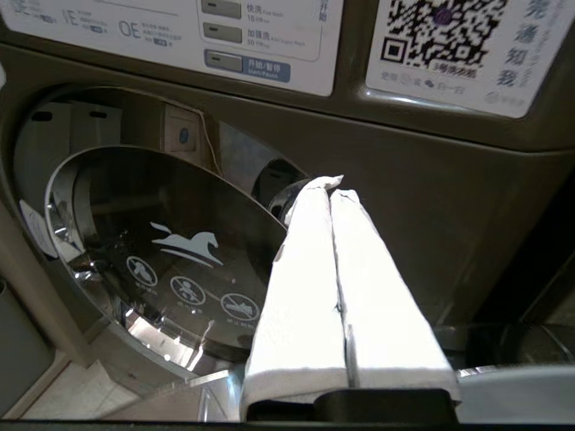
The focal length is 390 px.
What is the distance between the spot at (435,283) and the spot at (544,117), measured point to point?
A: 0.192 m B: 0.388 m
A: 0.192 m
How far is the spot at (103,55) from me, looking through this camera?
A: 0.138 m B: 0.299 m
B: 0.299 m
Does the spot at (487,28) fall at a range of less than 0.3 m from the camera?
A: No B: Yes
B: Yes
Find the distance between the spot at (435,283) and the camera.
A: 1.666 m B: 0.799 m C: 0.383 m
C: 0.383 m
